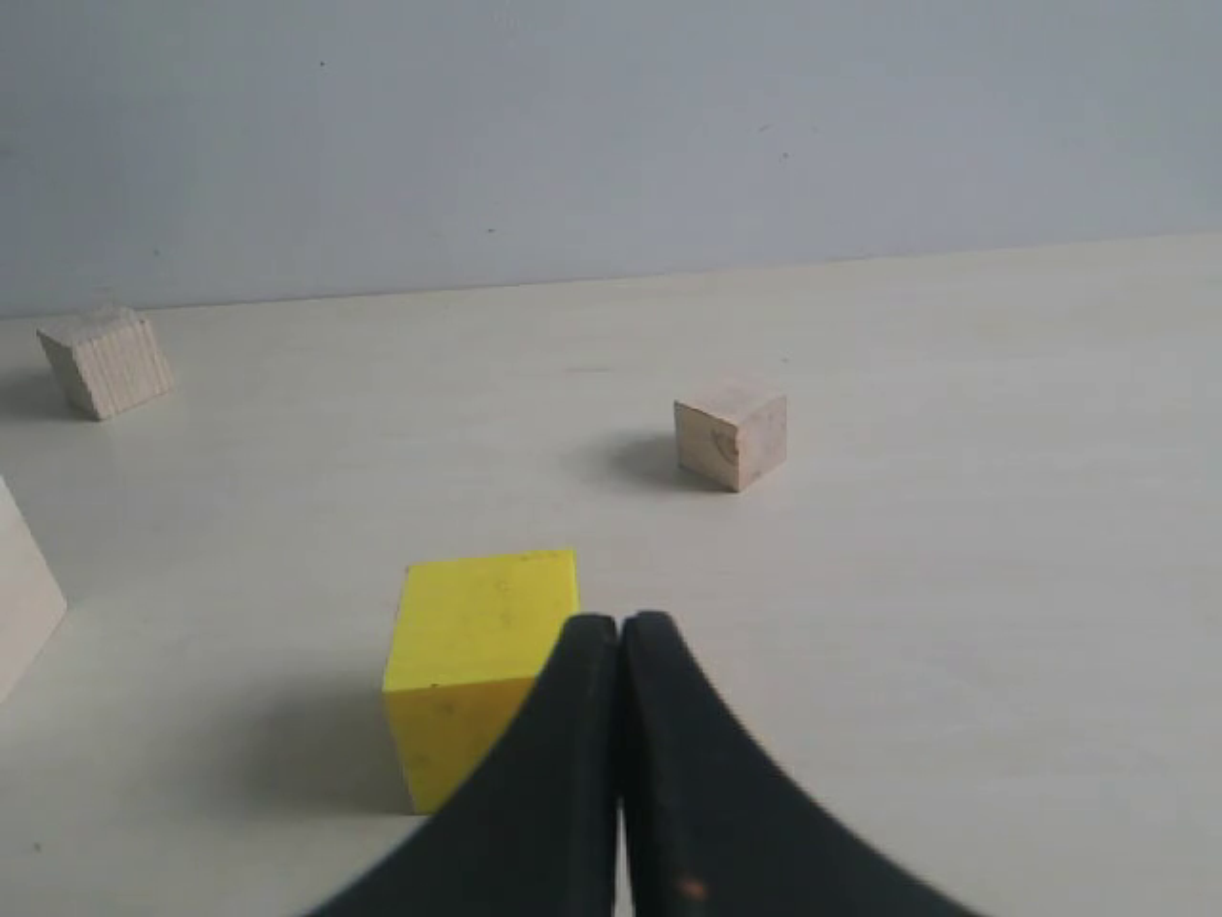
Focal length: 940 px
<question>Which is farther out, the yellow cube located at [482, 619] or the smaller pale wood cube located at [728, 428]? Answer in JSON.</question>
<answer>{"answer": "smaller pale wood cube"}</answer>
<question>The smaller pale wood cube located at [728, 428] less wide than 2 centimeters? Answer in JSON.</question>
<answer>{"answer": false}</answer>
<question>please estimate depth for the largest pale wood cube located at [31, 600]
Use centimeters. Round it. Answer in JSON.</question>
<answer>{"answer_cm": 40}</answer>
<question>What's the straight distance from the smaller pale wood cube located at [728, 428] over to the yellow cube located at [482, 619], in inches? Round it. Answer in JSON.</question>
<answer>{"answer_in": 7}</answer>
